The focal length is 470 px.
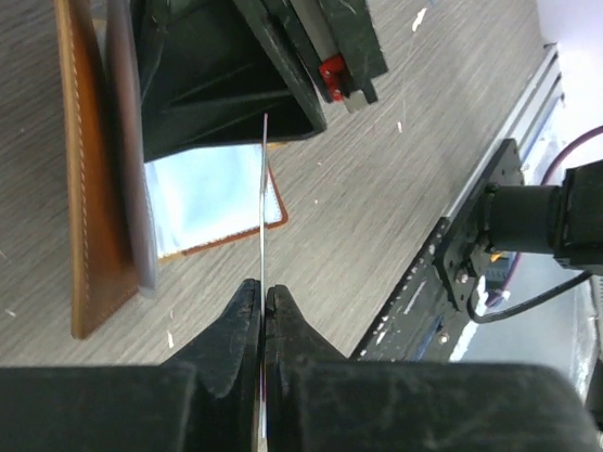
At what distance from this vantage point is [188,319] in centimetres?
22.2

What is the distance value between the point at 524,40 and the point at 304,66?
1.671 feet

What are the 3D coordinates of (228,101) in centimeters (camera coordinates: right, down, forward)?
(-2.3, -4.0, 14.8)

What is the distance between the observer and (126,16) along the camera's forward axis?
0.12 m

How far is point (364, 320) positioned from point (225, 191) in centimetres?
16.4

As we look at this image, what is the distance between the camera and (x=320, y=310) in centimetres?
29.7

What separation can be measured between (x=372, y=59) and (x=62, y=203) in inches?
5.01

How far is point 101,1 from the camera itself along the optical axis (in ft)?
0.60

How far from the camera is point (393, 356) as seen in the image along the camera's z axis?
0.36 metres

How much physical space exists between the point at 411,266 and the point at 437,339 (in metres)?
0.07

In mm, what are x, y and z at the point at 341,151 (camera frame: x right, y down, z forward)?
(25, -48, 306)

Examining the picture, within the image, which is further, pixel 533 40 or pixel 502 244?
pixel 533 40

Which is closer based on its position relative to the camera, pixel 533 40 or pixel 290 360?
pixel 290 360

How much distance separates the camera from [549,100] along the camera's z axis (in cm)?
61.7

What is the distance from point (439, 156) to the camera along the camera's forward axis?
408 millimetres

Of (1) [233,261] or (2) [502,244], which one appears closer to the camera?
(1) [233,261]

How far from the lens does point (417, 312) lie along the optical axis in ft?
1.27

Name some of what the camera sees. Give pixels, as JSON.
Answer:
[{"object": "card holder", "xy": [93, 198]}, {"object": "thin card", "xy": [261, 220]}]
